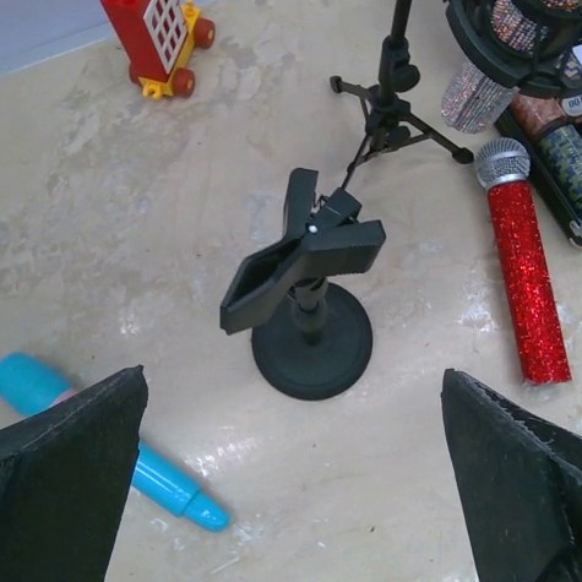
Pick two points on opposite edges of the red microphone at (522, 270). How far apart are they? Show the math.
True span ≈ 22.7 cm
Edge pixels: (498, 137), (544, 384)
Span in pixels = sqrt((544 - 498)^2 + (384 - 137)^2) = 251 px
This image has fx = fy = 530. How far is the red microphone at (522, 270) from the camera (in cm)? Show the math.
Depth = focal length * true span / span in pixels = 530 * 22.7 / 251 = 47.9 cm
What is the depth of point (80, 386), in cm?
47.5
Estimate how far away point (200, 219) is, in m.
0.52
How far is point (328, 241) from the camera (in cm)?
21.8
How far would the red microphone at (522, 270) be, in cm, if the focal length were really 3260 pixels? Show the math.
Depth = focal length * true span / span in pixels = 3260 * 22.7 / 251 = 294.8 cm
